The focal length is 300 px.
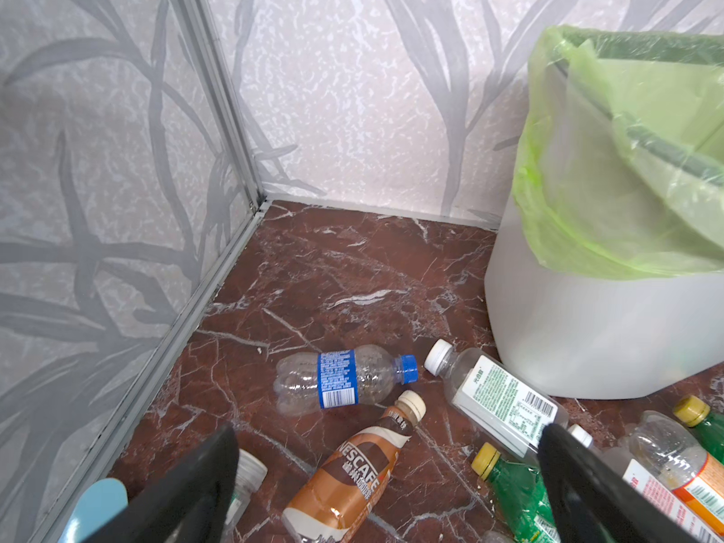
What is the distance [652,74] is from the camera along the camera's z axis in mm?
280

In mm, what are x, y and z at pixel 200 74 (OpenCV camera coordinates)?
(-239, -275, 479)

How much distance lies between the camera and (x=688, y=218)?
132mm

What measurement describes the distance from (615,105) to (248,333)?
1.432 feet

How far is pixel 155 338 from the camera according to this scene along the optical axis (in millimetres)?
477

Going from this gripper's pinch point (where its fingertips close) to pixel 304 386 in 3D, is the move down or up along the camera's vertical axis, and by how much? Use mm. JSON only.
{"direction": "down", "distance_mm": 63}

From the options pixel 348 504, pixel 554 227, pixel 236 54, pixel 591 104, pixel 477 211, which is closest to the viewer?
pixel 591 104

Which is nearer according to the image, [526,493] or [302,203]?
[526,493]

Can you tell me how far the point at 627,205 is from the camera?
0.533 ft

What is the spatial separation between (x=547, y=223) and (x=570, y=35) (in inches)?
6.81

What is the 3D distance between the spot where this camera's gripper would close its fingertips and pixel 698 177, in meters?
0.176

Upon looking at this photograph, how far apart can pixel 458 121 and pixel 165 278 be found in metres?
0.500

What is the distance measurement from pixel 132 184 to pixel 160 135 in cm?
7.6

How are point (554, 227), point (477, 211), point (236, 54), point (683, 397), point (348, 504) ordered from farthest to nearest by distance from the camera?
point (477, 211) → point (236, 54) → point (683, 397) → point (348, 504) → point (554, 227)

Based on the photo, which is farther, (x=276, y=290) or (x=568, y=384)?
(x=276, y=290)

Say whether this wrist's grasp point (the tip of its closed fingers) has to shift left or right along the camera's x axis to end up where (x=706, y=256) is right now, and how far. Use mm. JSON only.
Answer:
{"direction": "right", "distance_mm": 178}

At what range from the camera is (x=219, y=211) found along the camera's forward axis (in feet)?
1.888

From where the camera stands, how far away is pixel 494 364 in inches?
13.57

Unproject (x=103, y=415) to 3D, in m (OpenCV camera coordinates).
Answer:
(-0.322, 0.170, 0.415)

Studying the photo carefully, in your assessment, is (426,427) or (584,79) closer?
(584,79)

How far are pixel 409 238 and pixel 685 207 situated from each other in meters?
0.413

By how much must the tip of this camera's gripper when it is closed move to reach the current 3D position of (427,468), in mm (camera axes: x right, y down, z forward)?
(64, 147, 230)

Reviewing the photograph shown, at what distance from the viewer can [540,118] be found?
239mm

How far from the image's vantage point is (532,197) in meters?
0.242

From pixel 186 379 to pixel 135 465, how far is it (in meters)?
0.088

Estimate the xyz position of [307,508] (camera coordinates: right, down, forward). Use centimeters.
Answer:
(-4.4, 18.4, 25.8)

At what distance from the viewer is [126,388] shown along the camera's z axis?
440 mm
